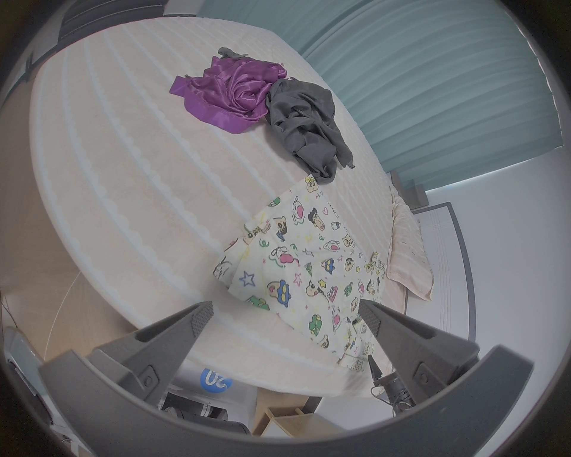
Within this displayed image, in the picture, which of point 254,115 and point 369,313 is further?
point 254,115

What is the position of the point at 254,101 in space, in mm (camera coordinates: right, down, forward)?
(-65, -270, 265)

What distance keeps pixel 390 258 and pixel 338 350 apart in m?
0.567

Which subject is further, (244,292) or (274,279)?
(274,279)

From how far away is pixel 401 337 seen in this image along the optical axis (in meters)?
0.047

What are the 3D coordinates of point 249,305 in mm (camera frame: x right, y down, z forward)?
(-59, 124, 232)

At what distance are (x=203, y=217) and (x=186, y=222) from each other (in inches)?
1.12

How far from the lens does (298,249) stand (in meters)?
0.323

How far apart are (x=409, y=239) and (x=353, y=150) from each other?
60.2cm

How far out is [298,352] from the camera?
267 millimetres

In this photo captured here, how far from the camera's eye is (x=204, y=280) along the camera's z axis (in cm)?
20.2

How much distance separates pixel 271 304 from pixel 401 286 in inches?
37.10

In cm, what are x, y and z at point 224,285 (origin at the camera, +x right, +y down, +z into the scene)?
(-9.2, 8.7, 21.8)

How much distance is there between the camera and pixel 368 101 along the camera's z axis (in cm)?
97.8

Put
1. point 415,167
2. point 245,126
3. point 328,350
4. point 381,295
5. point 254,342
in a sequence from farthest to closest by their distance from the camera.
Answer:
1. point 415,167
2. point 381,295
3. point 328,350
4. point 245,126
5. point 254,342

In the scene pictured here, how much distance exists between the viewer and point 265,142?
13.20 inches

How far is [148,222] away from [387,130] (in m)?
1.688

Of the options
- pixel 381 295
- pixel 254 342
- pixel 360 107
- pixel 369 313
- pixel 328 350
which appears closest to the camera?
pixel 369 313

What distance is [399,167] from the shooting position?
1.313 metres

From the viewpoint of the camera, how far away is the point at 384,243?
68.4 centimetres

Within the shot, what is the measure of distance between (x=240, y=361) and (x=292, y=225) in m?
0.277

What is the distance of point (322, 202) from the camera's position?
0.409m

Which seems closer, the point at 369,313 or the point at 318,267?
the point at 369,313
